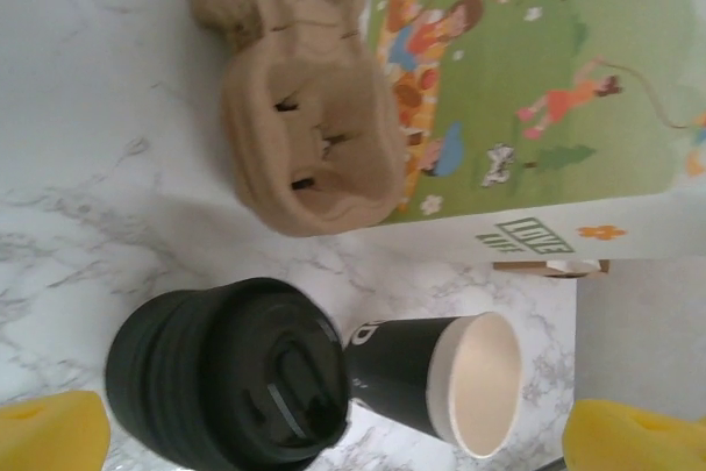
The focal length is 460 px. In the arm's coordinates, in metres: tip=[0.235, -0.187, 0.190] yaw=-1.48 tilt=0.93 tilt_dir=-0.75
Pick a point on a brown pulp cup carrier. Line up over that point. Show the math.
Brown pulp cup carrier: at (308, 107)
Where the gripper would land: (82, 347)
Gap right in the picture ≈ 0.113 m
Gap up in the picture ≈ 0.144 m
Picture right, in the arm's axes = (cos(yaw), sin(yaw)) = (cos(-1.48), sin(-1.48)) = (0.091, -0.996)
Picture up, in the arm's axes = (-sin(yaw), cos(yaw)) = (0.996, 0.091)
Move = gap right × picture right + gap up × picture up = 0.113 × (0.091, -0.996) + 0.144 × (0.996, 0.091) = (0.154, -0.099) m
Goal = tip + move = (0.235, -0.187) + (0.154, -0.099) = (0.389, -0.286) m
Length of the move = √(0.154² + (-0.099)²) = 0.183 m
Lined up before the move (within 0.02 m)? 0.183 ≥ 0.02, so no
